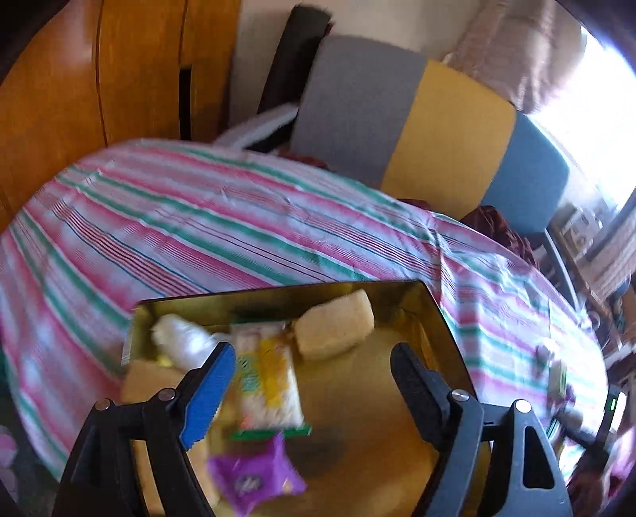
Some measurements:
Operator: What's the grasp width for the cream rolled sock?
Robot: Approx. 45 millimeters.
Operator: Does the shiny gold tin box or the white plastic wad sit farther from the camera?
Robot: The shiny gold tin box.
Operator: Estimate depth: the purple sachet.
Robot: Approx. 122 millimeters.
